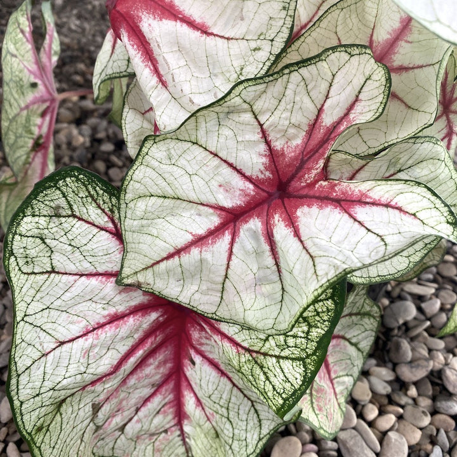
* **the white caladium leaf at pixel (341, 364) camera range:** 513 millimetres.
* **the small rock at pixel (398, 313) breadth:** 18 millimetres.
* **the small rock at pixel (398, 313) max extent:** 28 millimetres.
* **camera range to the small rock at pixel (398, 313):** 603 millimetres.
